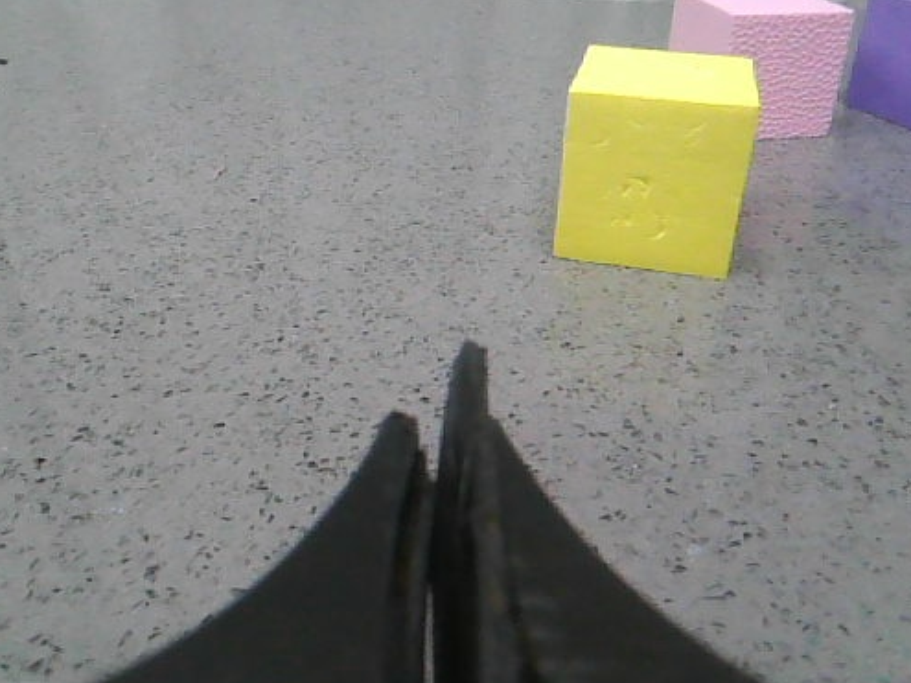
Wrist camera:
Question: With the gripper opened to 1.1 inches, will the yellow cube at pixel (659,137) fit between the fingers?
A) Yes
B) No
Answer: B)

